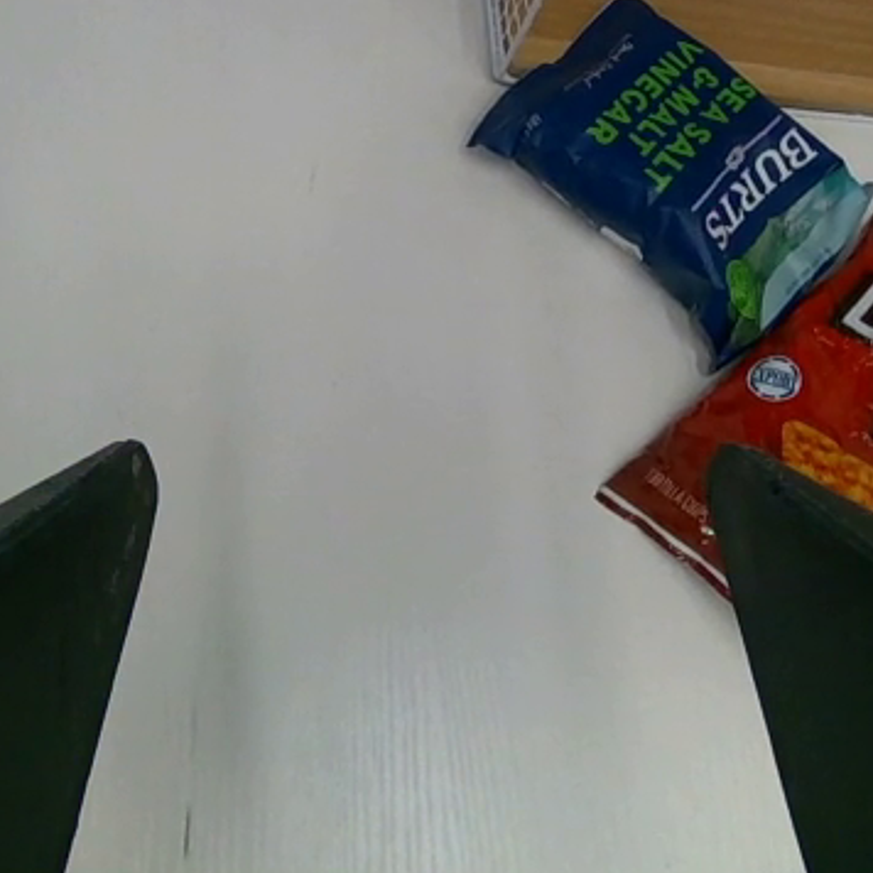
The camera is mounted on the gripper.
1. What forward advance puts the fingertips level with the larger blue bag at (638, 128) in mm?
~287 millimeters
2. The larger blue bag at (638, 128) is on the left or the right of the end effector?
right
